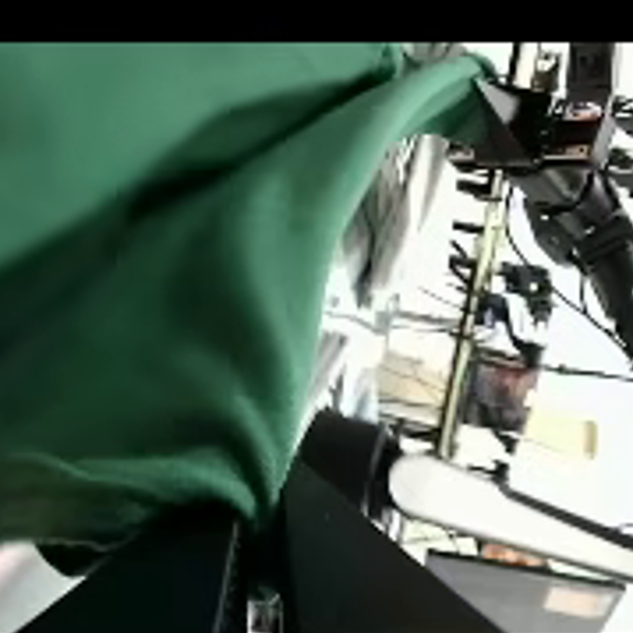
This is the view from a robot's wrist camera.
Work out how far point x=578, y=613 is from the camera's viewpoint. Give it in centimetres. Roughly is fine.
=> About 160 centimetres.
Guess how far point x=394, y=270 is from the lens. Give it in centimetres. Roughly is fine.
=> Roughly 97 centimetres from the viewpoint.
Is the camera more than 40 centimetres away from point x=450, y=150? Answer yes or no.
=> yes
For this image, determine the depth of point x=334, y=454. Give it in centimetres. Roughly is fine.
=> About 75 centimetres.
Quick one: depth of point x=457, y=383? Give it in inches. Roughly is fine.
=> The depth is 114 inches.
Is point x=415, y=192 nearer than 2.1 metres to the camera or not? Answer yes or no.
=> yes
